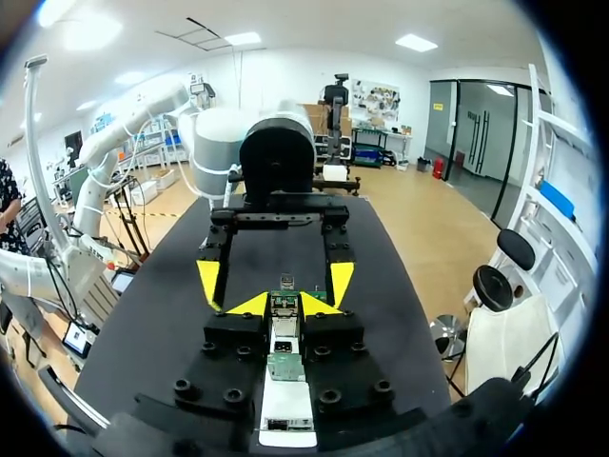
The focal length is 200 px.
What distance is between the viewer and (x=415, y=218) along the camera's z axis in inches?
80.85

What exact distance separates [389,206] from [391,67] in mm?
3340

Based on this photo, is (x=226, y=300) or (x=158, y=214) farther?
(x=158, y=214)

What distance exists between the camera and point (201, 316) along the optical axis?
12.82 inches

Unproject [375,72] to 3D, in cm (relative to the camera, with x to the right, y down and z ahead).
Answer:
(174.1, -313.3, 307.0)

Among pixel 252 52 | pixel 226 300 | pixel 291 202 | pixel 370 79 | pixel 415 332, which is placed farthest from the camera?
pixel 370 79

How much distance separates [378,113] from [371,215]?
13.086 feet

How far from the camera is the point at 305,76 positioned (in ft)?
10.473

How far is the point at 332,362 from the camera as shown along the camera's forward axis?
7.0cm

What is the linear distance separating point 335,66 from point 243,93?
1951 millimetres

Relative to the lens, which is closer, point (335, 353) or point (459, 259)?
point (335, 353)

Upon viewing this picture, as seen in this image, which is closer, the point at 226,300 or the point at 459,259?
the point at 226,300

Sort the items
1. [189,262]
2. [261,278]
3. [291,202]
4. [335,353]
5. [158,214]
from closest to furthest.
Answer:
[335,353]
[291,202]
[261,278]
[189,262]
[158,214]

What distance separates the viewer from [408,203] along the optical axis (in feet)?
7.775

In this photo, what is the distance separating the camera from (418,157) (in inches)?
156.71

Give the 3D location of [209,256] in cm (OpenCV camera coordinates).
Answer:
(-6.8, 2.8, 15.5)

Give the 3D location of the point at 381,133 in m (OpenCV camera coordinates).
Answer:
(1.777, -1.775, 3.462)

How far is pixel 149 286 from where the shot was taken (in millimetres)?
371

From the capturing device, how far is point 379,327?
11.98 inches

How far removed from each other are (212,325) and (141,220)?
2.765 metres

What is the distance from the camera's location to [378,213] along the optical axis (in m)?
2.137

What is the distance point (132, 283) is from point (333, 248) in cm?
49.8

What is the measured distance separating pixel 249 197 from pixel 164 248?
0.440m
